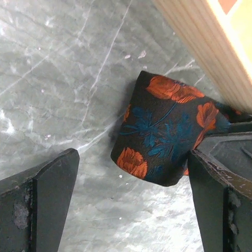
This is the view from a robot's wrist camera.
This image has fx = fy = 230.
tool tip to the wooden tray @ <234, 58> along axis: 2.4in.
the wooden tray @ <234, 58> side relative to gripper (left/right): Right.
